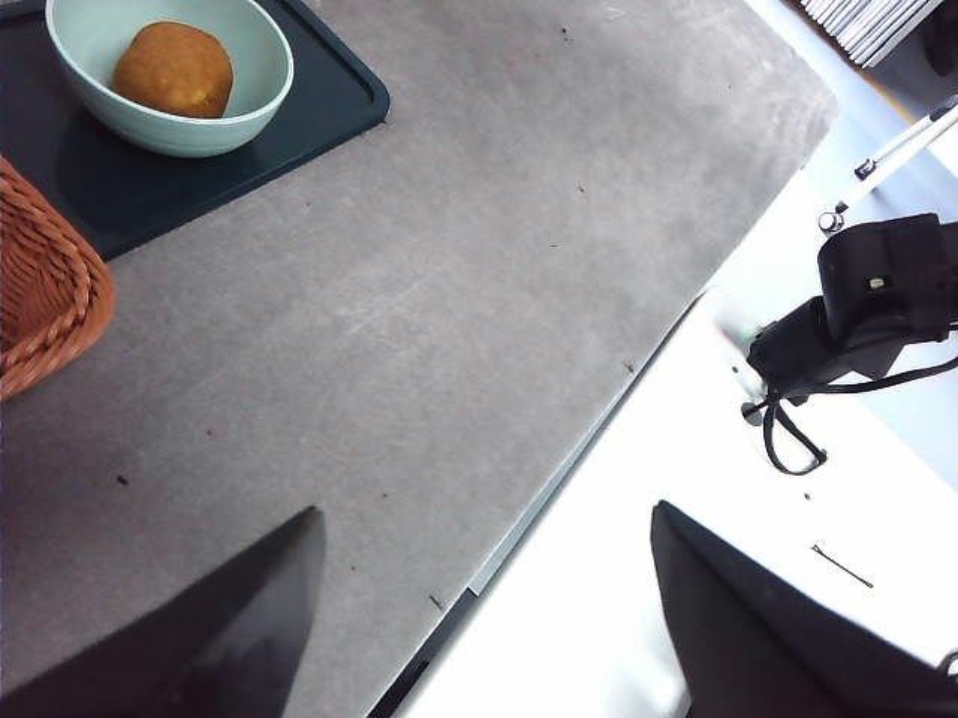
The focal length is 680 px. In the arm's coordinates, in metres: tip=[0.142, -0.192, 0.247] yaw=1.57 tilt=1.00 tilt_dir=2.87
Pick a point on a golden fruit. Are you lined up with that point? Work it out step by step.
Golden fruit: pixel (174, 71)
Spot straight below the gripper: (295, 698)
Error right in the picture ~ -0.117 m
Error up in the picture ~ 0.288 m
Picture right, in the arm's axes = (cos(yaw), sin(yaw)) = (cos(1.57), sin(1.57)) = (0.001, 1.000)
Picture up, in the arm's axes = (-sin(yaw), cos(yaw)) = (-1.000, 0.001)
Move = error right * picture right + error up * picture up = -0.117 * (0.001, 1.000) + 0.288 * (-1.000, 0.001) = (-0.288, -0.117) m
Target = tip + move = (0.142, -0.192) + (-0.288, -0.117) = (-0.146, -0.309) m
Length of the move = sqrt((-0.288)**2 + (-0.117)**2) = 0.311 m
Lined up (within 0.02 m)? 0.311 >= 0.02, so no
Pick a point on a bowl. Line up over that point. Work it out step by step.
Bowl: pixel (265, 102)
Spot straight below the gripper: (295, 698)
Error right in the picture ~ -0.071 m
Error up in the picture ~ 0.300 m
Picture right, in the arm's axes = (cos(yaw), sin(yaw)) = (cos(1.57), sin(1.57)) = (0.001, 1.000)
Picture up, in the arm's axes = (-sin(yaw), cos(yaw)) = (-1.000, 0.001)
Move = error right * picture right + error up * picture up = -0.071 * (0.001, 1.000) + 0.300 * (-1.000, 0.001) = (-0.300, -0.071) m
Target = tip + move = (0.142, -0.192) + (-0.300, -0.071) = (-0.158, -0.263) m
Length of the move = sqrt((-0.300)**2 + (-0.071)**2) = 0.308 m
Lined up to begin with (within 0.02 m)? 0.308 >= 0.02, so no
